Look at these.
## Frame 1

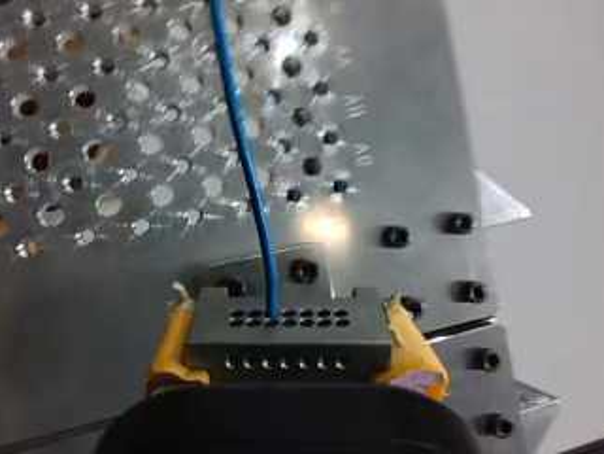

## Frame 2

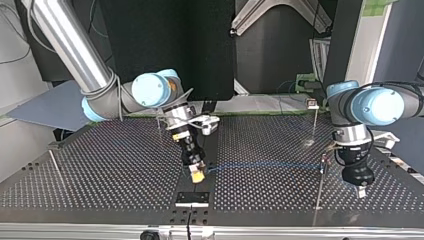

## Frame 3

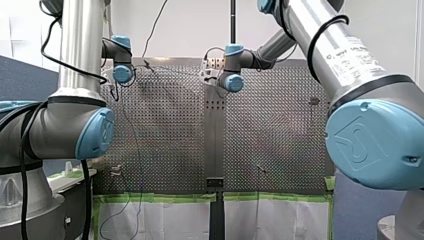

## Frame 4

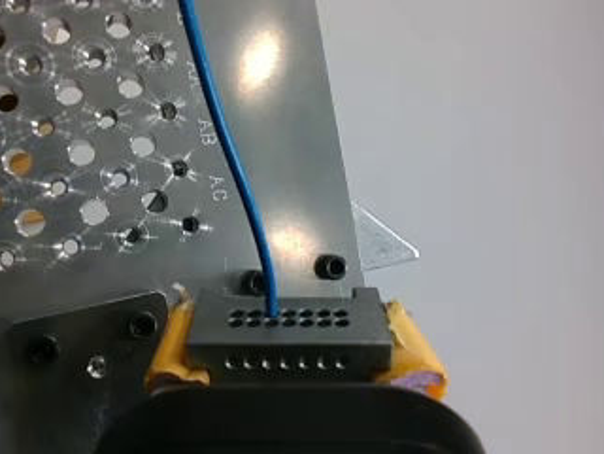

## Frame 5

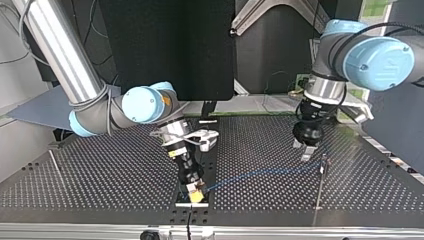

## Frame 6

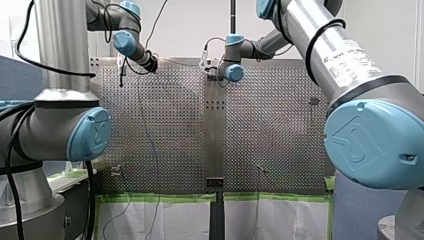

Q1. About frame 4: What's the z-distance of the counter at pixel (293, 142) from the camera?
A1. 8.3 in

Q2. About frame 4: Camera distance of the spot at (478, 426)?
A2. 10.7 in

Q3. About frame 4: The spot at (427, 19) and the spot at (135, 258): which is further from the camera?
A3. the spot at (427, 19)

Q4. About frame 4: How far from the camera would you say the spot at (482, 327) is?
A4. 10.6 in

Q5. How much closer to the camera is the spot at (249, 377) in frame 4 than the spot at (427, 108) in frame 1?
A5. 5.1 in

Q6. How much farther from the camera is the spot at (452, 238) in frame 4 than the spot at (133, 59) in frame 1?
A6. 1.9 in

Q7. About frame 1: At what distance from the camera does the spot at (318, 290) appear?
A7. 8.9 in

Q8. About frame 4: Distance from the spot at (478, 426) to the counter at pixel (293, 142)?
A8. 6.4 in

